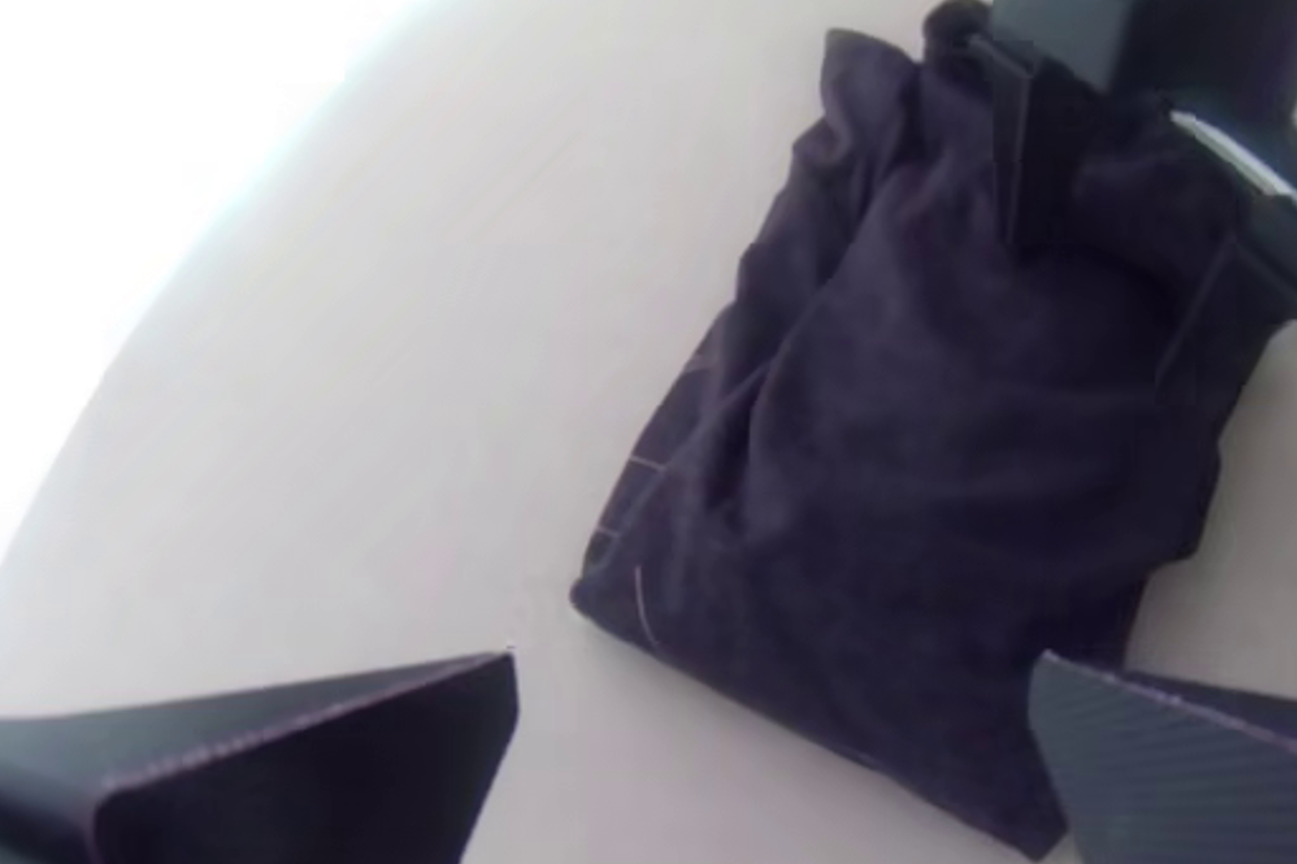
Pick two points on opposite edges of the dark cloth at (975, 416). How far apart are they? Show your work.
Real size ≈ 19.0 cm
Edges: (732, 300), (1201, 524)
Size in the image = √((1201 − 732)² + (524 − 300)²) = 520 px
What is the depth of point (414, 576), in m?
0.284
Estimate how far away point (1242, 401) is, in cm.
34.4
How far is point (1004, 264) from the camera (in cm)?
30.6
